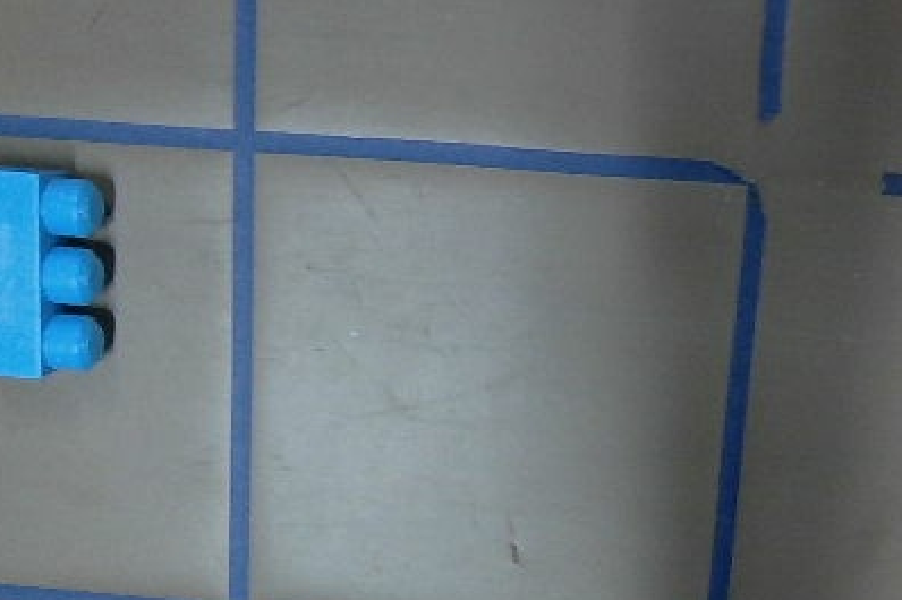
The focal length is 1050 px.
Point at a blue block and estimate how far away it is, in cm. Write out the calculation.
Pixel: (26, 270)
Opposite edges: (30, 170), (30, 376)
Apparent size = 376 − 170 = 206 px
Actual size ≈ 9.4 cm
Distance = focal length × actual size ÷ apparent size = 1050 × 9.4 ÷ 206 = 47.9 cm
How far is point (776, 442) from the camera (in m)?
0.506
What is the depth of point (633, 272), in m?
0.494
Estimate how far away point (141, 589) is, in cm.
53.4
